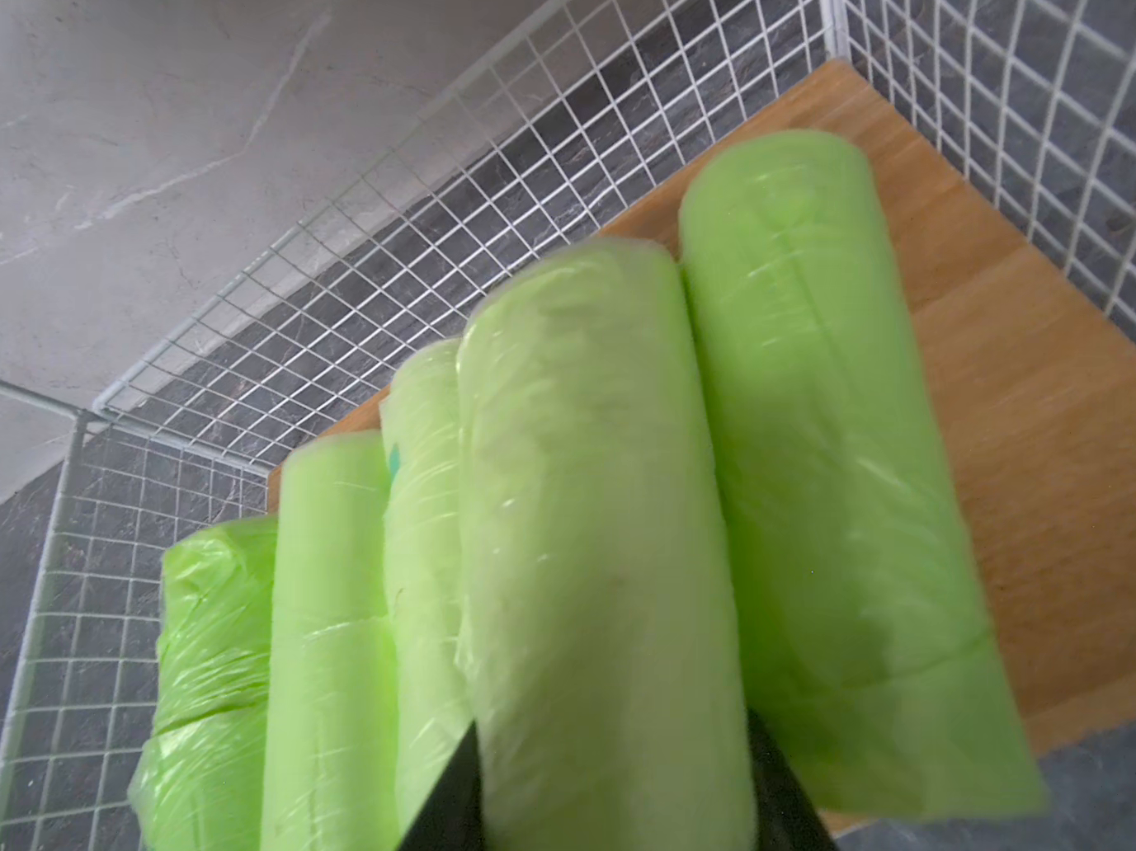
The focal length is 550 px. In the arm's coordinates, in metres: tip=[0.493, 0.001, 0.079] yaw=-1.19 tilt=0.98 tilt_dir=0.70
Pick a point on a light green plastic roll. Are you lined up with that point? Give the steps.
Light green plastic roll: pixel (602, 521)
Spot straight below the gripper: (630, 732)
Error right in the picture ≈ 0.011 m, ignoring height (the point only appears left of the landing spot because of the viewpoint)
Error up in the picture ≈ 0.025 m
Picture right, in the arm's axes = (cos(yaw), sin(yaw)) = (cos(-1.19), sin(-1.19)) = (0.372, -0.928)
Picture up, in the arm's axes = (-sin(yaw), cos(yaw)) = (0.928, 0.372)
Move = error right × picture right + error up × picture up = 0.011 × (0.372, -0.928) + 0.025 × (0.928, 0.372) = (0.027, -0.001) m
Target = tip + move = (0.493, 0.001) + (0.027, -0.001) = (0.520, 0.000) m
Length of the move = √(0.027² + (-0.001)²) = 0.027 m
Lined up (within 0.02 m)? 0.027 ≥ 0.02, so no
